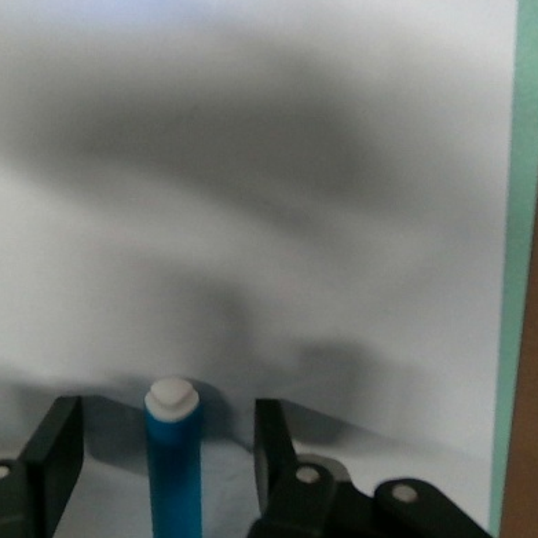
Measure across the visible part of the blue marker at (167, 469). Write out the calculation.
Real size ≈ 1.5 cm
Endpoints: (149, 469), (201, 469)
Apparent size = 201 - 149 = 52 px
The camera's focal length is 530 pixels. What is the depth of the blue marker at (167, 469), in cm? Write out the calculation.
Distance from the camera = focal length · real size / apparent size = 530 · 1.5 / 52 = 15.3 cm
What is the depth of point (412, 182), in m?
0.13
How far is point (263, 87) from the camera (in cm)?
12.8
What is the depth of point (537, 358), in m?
0.15
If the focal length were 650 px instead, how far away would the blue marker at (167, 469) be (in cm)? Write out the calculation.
Distance from the camera = focal length · real size / apparent size = 650 · 1.5 / 52 = 18.8 cm
